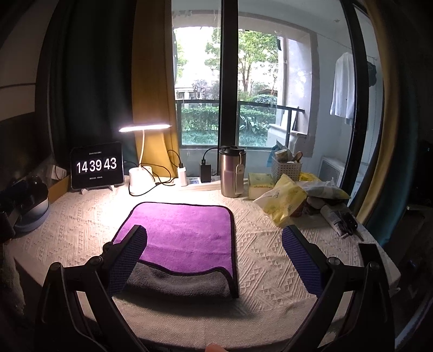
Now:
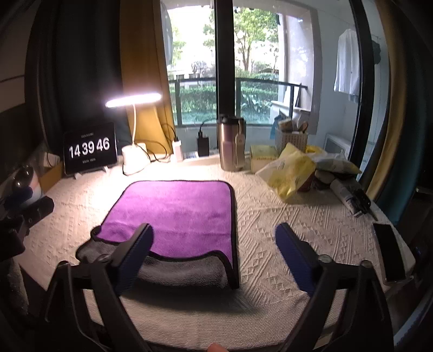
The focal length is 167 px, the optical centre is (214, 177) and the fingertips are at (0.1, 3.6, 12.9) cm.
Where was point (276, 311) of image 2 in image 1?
[270, 316]
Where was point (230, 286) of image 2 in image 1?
[231, 295]
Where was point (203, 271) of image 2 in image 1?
[209, 283]
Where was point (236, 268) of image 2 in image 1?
[235, 282]
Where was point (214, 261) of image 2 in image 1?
[218, 276]
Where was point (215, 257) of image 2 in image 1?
[219, 273]
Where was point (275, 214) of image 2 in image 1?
[269, 237]
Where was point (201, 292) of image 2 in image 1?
[207, 301]
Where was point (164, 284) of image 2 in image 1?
[176, 294]
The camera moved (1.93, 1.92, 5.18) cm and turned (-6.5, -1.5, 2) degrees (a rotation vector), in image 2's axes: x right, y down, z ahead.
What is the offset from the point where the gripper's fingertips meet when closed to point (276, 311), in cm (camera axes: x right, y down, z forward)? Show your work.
Same point in image 1: (270, 316)
Lens distortion: too large to triangulate
Depth ≈ 16.4 cm
Right of the camera ≈ 8.7 cm
Down from the camera ≈ 18.7 cm
From the fingertips = (right, down, depth) - fingertips = (8.7, 18.7, 16.4) - (0.1, 3.6, 12.9) = (8.6, 15.1, 3.5) cm
If I closed now, would that point be between the fingertips? no
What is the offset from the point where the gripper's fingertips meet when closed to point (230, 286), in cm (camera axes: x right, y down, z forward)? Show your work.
Same point in image 1: (231, 295)
Lens distortion: too large to triangulate
Depth ≈ 18.9 cm
Right of the camera ≈ 2.2 cm
Down from the camera ≈ 14.6 cm
From the fingertips = (right, down, depth) - fingertips = (2.2, 14.6, 18.9) - (0.1, 3.6, 12.9) = (2.1, 11.0, 6.0) cm
If I closed now, would that point be between the fingertips? no
